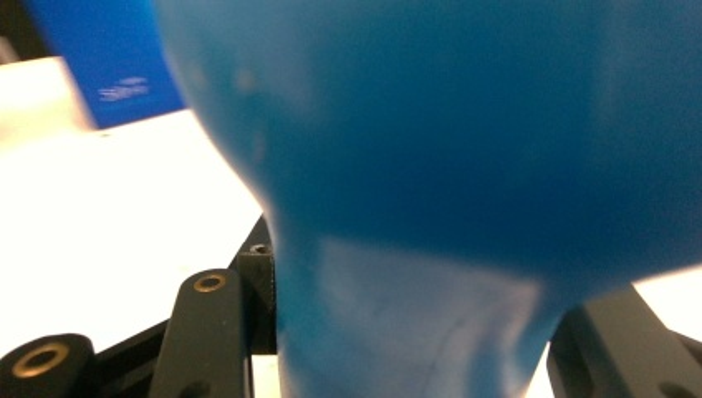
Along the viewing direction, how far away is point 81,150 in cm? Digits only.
30.2
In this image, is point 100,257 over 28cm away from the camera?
No
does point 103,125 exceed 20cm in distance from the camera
Yes
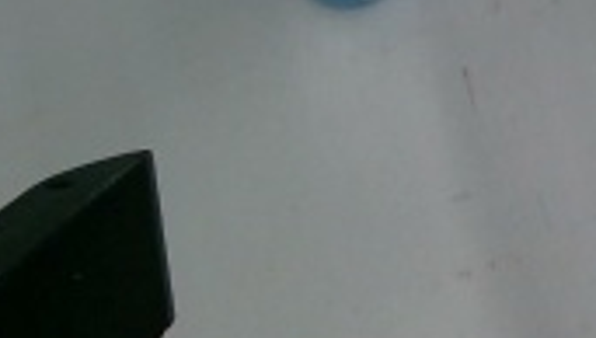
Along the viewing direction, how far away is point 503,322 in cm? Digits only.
26.3
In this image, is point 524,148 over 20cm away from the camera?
Yes
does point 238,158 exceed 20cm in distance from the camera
Yes
